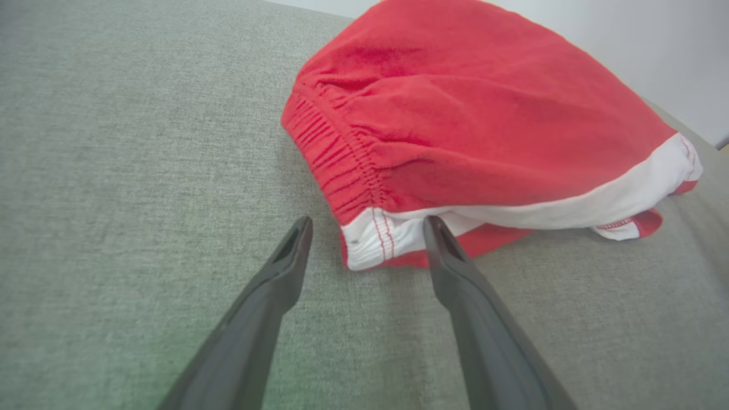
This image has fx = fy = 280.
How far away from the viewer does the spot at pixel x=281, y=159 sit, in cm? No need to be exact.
14 centimeters.
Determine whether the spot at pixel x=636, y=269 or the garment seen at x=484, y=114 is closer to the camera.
The garment seen at x=484, y=114.
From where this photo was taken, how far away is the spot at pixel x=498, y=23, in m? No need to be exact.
0.16 meters.
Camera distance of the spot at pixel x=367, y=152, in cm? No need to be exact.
10 centimeters.
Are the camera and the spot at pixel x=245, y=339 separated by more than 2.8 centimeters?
Yes.
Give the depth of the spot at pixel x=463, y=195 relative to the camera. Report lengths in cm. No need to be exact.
11 centimeters.
